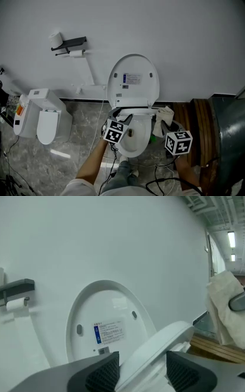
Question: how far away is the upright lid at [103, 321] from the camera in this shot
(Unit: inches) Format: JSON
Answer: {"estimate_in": 14.9}

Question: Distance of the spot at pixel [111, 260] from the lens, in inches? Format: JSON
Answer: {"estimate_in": 21.9}

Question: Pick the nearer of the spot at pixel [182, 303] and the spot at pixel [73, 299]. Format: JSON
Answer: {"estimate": "spot at pixel [73, 299]"}

